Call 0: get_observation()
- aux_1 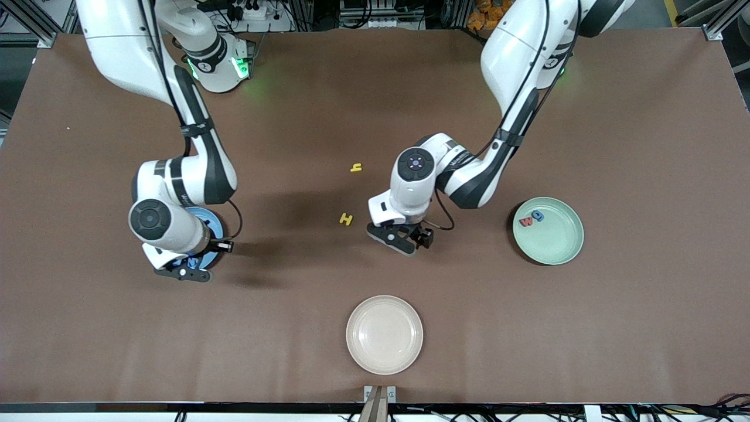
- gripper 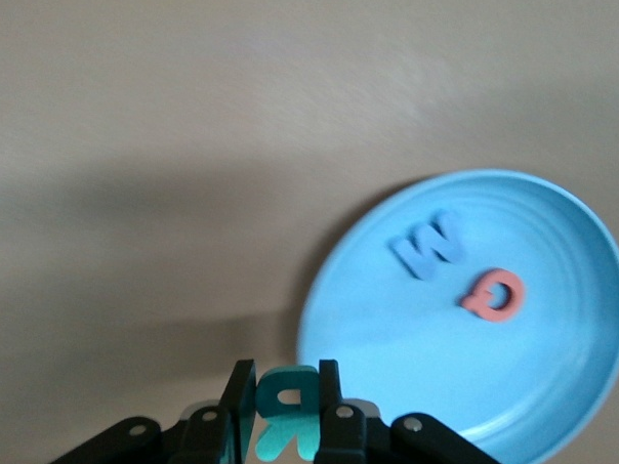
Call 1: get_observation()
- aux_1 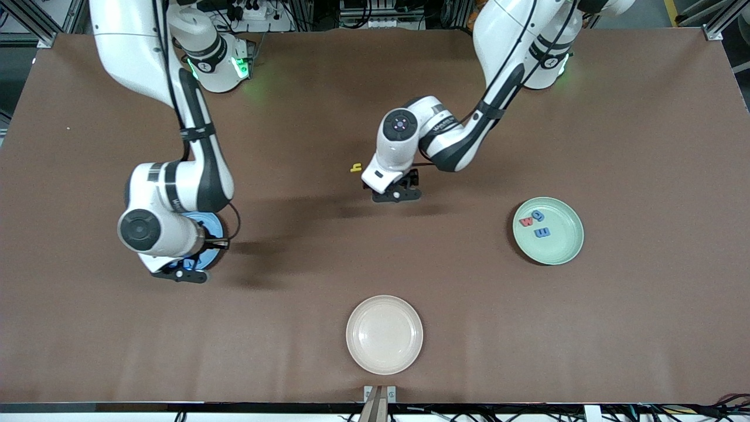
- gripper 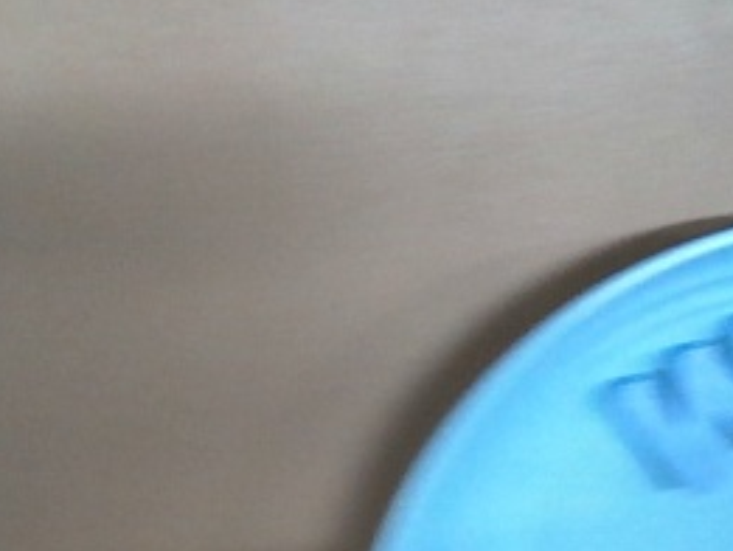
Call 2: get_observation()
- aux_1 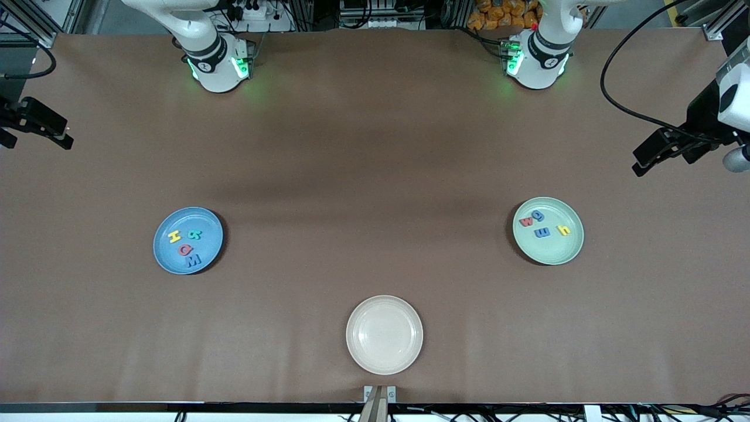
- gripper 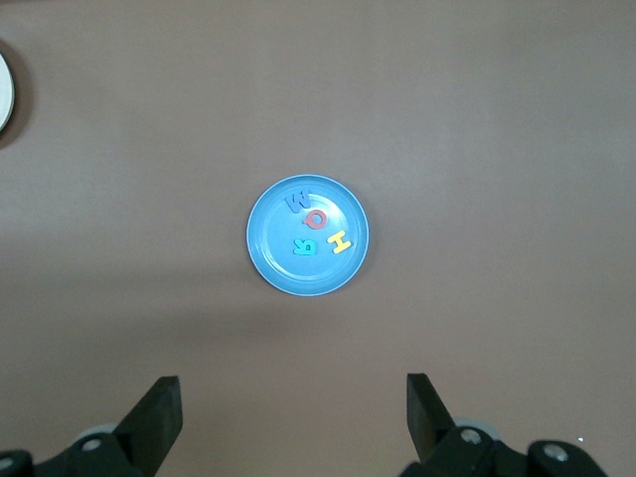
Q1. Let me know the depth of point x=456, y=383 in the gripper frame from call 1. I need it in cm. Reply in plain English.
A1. Estimated at 23.4 centimeters.

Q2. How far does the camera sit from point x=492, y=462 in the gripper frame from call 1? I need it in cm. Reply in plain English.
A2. About 22.7 centimeters from the camera.

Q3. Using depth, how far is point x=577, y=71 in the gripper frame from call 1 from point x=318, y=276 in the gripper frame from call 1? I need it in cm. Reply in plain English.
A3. Estimated: 6.7 centimeters.

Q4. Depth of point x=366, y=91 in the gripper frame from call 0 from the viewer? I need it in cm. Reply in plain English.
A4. That's 21.3 centimeters.

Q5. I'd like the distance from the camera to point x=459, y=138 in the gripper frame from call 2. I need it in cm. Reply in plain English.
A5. 63.5 centimeters.

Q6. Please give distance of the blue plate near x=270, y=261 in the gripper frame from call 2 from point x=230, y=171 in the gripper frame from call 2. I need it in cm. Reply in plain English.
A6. approx 16.5 centimeters

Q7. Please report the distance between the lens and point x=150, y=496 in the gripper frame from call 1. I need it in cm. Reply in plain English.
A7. The depth is 23.4 centimeters.

